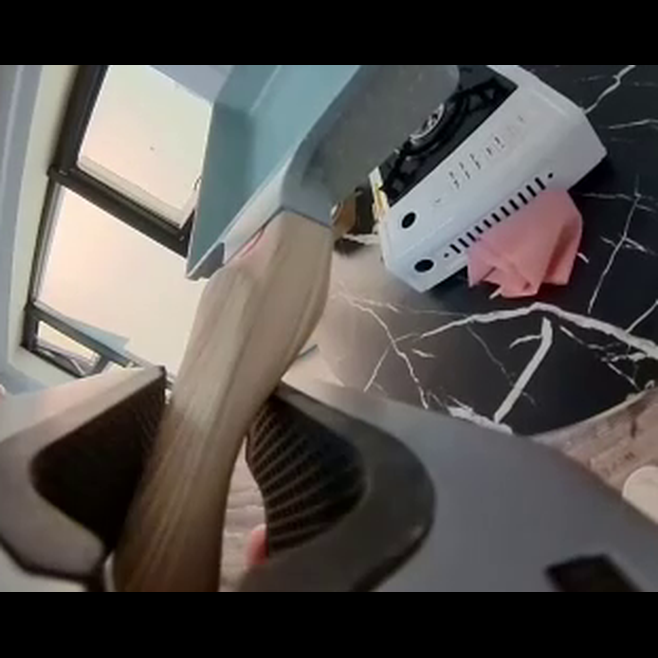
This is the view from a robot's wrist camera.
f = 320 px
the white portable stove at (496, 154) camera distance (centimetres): 30.3
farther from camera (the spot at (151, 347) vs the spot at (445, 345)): spot at (151, 347)
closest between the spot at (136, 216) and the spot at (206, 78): spot at (206, 78)
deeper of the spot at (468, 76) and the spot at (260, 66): spot at (468, 76)
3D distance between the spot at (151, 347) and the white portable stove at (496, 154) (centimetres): 293.4
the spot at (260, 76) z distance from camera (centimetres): 18.8
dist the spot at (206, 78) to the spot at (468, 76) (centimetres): 87.7
